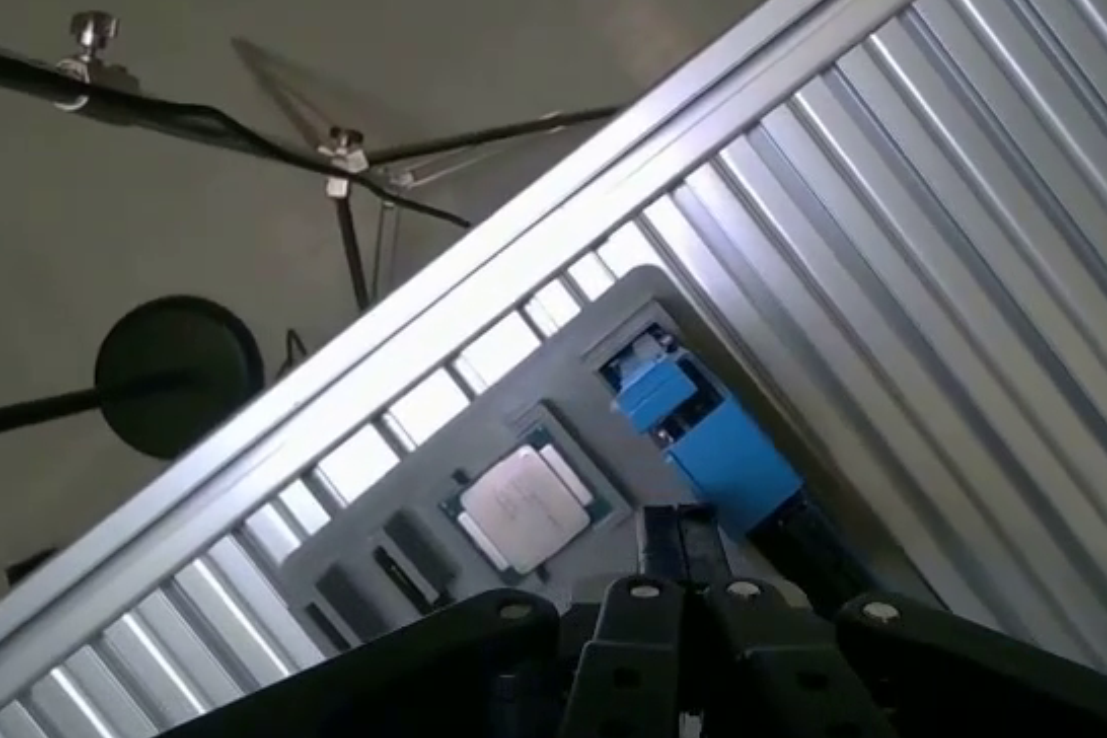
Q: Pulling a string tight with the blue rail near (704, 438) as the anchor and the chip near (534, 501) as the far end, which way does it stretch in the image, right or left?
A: left
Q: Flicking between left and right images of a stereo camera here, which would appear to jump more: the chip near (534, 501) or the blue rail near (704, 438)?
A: the blue rail
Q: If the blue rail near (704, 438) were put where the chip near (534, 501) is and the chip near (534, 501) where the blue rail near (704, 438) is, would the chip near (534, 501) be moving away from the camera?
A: no
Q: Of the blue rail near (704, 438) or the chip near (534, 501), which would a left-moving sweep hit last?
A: the chip
